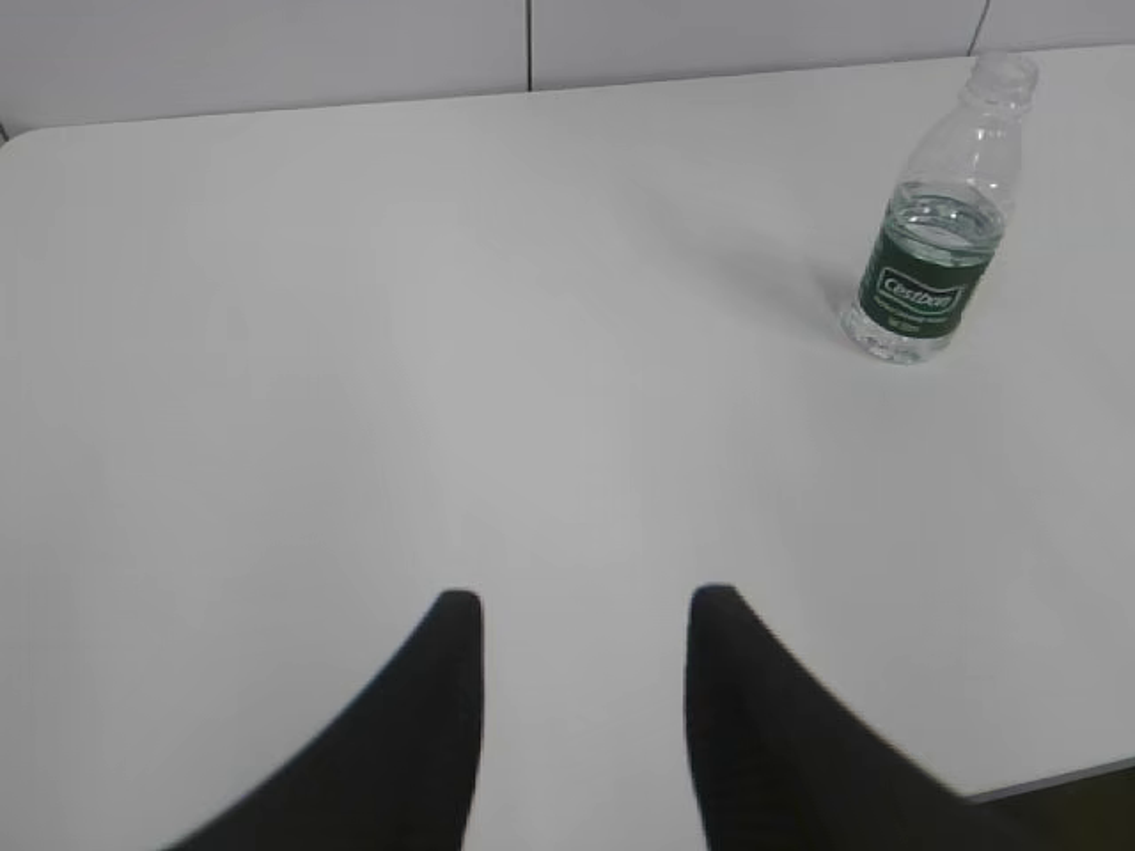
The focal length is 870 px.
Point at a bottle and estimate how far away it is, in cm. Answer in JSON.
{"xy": [951, 202], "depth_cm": 42.5}
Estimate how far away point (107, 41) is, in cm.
61.1
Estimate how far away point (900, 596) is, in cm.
39.0
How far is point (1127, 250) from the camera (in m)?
0.563
